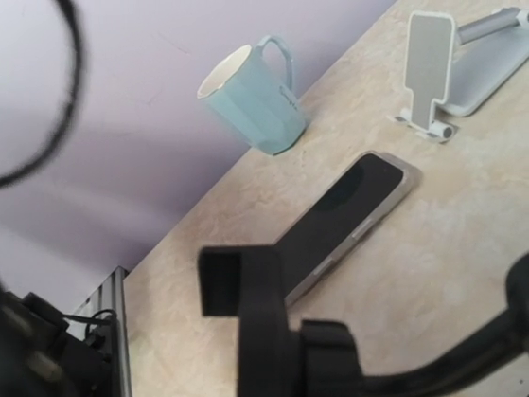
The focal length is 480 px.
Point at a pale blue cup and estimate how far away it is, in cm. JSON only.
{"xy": [255, 103], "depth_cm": 49.8}
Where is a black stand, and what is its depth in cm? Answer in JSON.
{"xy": [322, 365], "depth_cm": 10.0}
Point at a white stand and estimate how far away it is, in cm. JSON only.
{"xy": [456, 87], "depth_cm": 37.1}
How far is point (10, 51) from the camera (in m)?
0.554
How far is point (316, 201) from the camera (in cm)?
43.9
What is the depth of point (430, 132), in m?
0.364
